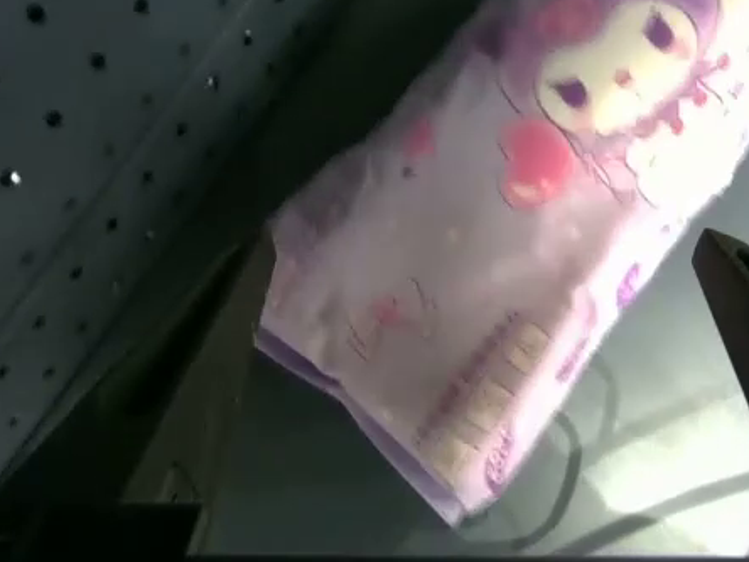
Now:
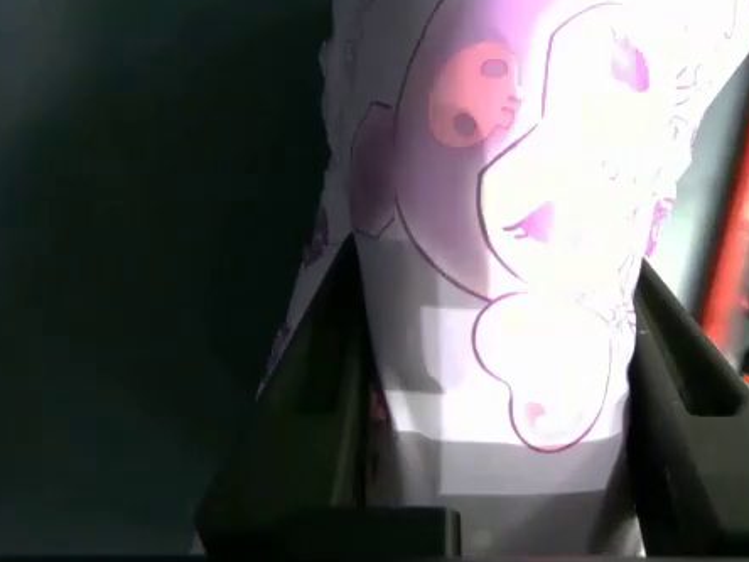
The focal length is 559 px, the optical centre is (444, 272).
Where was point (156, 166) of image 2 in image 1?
hidden
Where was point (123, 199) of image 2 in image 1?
hidden
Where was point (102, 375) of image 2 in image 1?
hidden
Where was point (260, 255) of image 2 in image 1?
hidden
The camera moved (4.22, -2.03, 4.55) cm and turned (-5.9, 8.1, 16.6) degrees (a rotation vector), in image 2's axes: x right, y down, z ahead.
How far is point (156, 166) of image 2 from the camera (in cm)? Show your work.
Match in image 1: hidden, so can't triangulate
Depth by eye ≈ 21.4 cm
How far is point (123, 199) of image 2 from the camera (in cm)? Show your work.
Match in image 1: hidden, so can't triangulate
Depth by eye ≈ 21.3 cm
